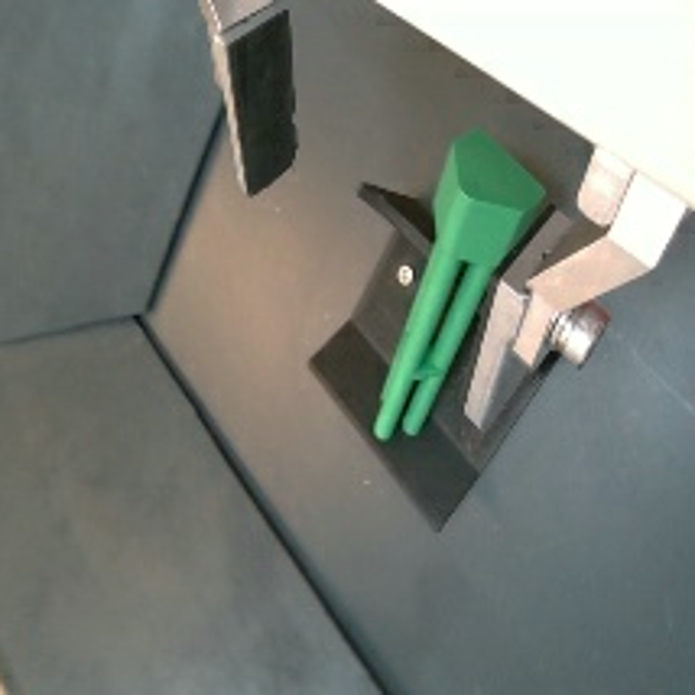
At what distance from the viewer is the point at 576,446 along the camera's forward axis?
0.986ft

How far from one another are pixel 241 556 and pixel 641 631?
0.912 feet

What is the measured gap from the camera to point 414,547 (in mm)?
358

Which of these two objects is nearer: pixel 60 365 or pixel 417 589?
pixel 417 589

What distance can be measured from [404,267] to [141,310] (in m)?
0.267

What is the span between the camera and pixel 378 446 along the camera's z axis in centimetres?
32.5

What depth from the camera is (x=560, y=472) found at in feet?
1.004

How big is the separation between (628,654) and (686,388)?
122mm

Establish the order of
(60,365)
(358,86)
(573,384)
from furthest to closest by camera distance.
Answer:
(60,365)
(358,86)
(573,384)

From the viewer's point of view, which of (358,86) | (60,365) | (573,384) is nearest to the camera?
(573,384)

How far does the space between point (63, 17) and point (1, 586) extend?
1.083 ft

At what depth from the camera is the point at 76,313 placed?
18.24 inches

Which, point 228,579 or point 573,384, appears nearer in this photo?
point 573,384

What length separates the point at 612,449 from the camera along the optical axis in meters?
0.291

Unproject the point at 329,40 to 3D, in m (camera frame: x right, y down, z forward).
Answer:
(-0.013, -0.163, 0.361)

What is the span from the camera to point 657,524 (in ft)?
0.926

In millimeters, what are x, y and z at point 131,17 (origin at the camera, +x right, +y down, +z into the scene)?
(-159, -183, 373)

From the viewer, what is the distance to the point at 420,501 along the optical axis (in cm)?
31.3

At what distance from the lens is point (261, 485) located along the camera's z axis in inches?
16.72

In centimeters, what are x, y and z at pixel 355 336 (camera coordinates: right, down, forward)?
(0.6, -0.6, 35.7)

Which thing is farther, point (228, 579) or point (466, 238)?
point (228, 579)

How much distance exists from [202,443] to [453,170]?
0.988 feet

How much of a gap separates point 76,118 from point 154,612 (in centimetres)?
29.7
